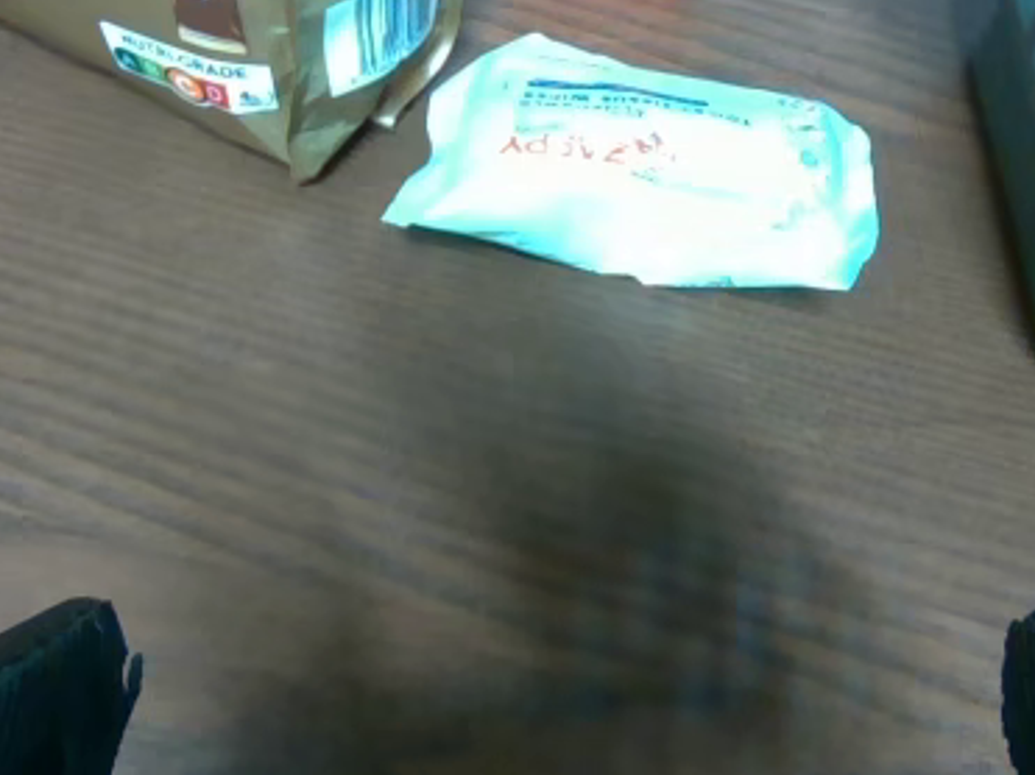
<question>Give your best guess for how wide the light blue packet at [673, 179] is. Round it.</question>
<answer>I'd estimate 6 centimeters.</answer>
<question>What's the biggest dimension of the light blue packet at [673, 179]? Round it.</question>
<answer>close to 13 centimeters</answer>
<question>I'd like the distance from the camera to the light blue packet at [673, 179]. Round it.</question>
<answer>The light blue packet at [673, 179] sits about 23 centimeters away.</answer>
